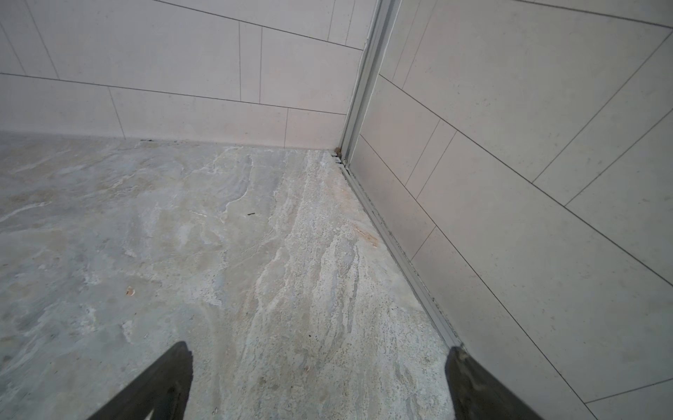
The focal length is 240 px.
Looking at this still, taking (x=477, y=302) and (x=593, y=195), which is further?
(x=477, y=302)

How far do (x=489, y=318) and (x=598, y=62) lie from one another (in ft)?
0.881

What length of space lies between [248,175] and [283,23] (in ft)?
0.833

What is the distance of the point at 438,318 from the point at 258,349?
0.253 m

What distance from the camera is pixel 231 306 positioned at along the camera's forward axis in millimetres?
256

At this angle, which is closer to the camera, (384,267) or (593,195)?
(593,195)

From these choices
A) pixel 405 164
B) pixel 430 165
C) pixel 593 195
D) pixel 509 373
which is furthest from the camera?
pixel 405 164

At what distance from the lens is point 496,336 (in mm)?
300

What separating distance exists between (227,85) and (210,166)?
0.153 metres

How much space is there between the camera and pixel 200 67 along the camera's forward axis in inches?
16.21

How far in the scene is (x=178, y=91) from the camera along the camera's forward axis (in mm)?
423

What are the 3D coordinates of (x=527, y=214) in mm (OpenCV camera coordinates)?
(223, -7, 263)

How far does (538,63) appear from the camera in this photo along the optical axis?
9.68 inches

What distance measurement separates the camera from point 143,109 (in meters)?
0.420

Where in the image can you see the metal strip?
[400,254]

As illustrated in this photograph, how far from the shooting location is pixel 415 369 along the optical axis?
10.02 inches

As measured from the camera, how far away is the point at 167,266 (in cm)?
26.9

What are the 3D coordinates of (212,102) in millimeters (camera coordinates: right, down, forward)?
(-217, -213, 450)
